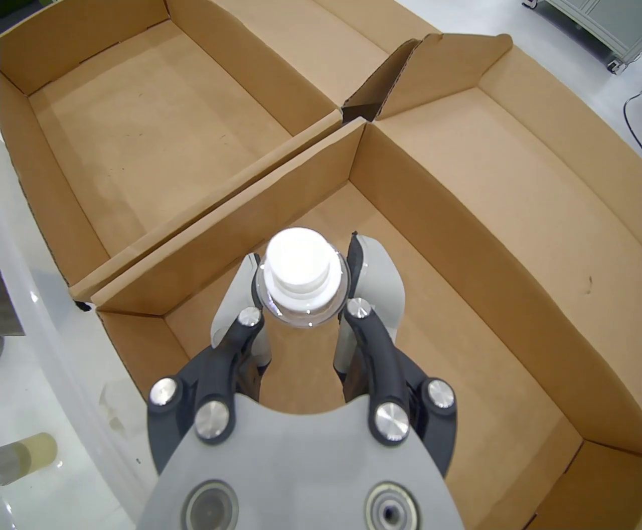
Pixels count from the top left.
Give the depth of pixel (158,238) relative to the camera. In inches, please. Approx. 5.6 in.
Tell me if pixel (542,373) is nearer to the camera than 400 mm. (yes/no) Yes.
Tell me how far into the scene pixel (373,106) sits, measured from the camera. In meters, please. Approx. 0.177 m.
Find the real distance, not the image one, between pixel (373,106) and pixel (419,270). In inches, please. Approx. 5.4 in.
